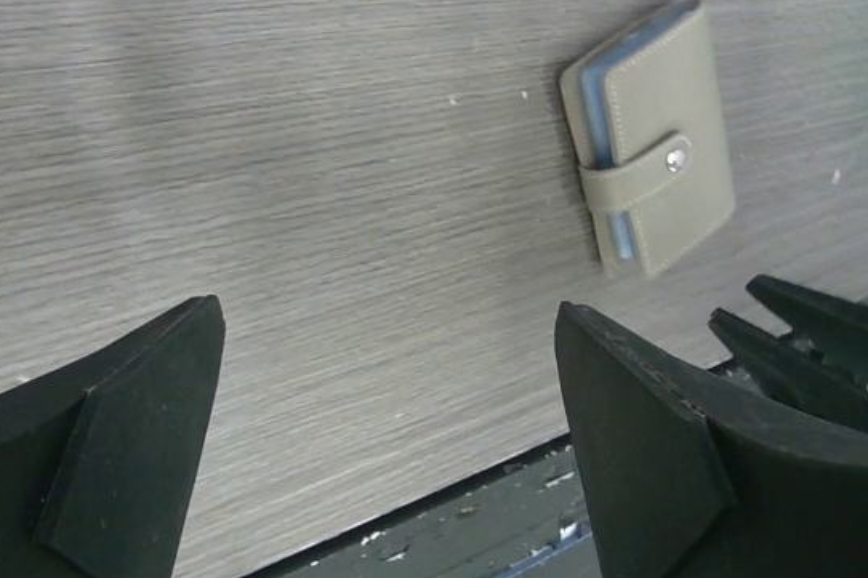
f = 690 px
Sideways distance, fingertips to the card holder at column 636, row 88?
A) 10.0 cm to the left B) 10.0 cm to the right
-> B
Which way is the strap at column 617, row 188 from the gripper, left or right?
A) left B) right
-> B
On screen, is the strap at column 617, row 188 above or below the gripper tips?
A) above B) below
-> A
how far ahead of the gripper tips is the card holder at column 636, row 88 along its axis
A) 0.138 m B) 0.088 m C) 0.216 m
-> A
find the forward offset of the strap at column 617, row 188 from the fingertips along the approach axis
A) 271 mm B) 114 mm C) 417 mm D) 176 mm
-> B
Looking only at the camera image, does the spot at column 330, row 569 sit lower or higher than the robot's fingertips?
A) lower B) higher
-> A
